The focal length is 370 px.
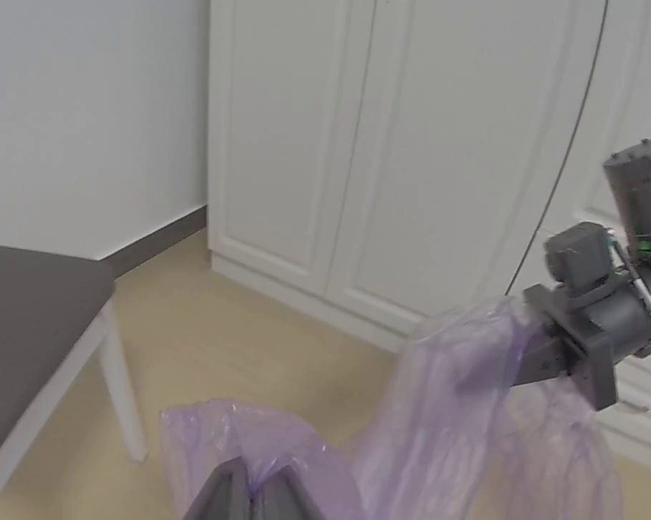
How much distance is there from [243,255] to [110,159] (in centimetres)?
46.6

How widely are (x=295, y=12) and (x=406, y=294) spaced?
0.669 meters

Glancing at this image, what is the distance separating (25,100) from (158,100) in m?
0.413

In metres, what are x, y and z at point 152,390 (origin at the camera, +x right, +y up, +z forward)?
(-0.375, -0.292, 0.733)

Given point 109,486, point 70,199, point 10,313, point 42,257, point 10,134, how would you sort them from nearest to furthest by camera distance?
point 10,313, point 42,257, point 109,486, point 10,134, point 70,199

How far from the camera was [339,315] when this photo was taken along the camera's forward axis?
100.9 cm

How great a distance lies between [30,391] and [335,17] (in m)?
0.788

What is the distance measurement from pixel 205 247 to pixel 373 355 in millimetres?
687

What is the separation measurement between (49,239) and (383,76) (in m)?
0.867

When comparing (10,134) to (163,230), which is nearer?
(10,134)

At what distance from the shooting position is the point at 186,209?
1.255m

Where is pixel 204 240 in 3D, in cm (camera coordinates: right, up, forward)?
(-43.8, 7.3, 130.5)

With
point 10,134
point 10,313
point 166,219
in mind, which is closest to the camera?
point 10,313

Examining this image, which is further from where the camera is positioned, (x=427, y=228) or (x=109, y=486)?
(x=427, y=228)

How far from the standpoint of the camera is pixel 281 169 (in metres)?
0.879

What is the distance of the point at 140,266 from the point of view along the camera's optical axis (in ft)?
3.638

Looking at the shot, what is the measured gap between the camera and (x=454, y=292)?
0.829 metres

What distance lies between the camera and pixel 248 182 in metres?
0.935

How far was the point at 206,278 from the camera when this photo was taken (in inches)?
43.99

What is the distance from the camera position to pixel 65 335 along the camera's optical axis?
0.292m

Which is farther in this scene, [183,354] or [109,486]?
[183,354]

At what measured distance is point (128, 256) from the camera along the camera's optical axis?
1054mm

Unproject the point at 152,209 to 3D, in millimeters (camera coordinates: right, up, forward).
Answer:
(-545, 168, 1095)
